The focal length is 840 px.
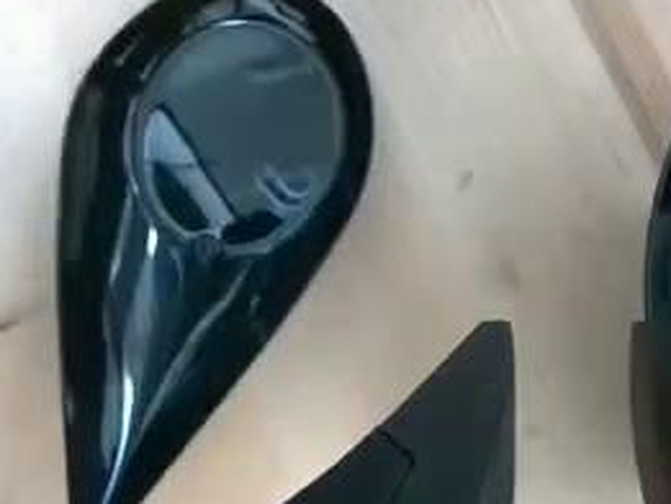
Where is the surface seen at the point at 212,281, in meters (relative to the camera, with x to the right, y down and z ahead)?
(-0.019, 0.005, 0.146)

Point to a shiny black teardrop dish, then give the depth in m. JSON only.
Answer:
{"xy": [209, 204], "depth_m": 0.150}

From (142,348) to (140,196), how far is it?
2.5 centimetres

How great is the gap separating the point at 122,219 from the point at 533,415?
0.080 m

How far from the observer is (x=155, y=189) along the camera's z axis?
14.9 cm

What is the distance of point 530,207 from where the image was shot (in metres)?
0.156

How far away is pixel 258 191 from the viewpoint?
15.1cm

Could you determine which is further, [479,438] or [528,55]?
[528,55]

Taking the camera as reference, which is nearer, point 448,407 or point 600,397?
point 448,407

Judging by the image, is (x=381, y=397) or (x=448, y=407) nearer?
(x=448, y=407)

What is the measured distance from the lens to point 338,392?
0.159m

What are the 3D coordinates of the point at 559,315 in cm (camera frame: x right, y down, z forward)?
(4.3, 1.2, 15.5)

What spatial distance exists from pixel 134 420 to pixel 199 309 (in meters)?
0.019

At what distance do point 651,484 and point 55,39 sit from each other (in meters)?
0.129

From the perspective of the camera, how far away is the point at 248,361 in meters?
0.144

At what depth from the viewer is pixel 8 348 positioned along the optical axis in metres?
0.163

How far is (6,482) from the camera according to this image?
0.163 m

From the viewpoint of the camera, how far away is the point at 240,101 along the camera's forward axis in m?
0.154
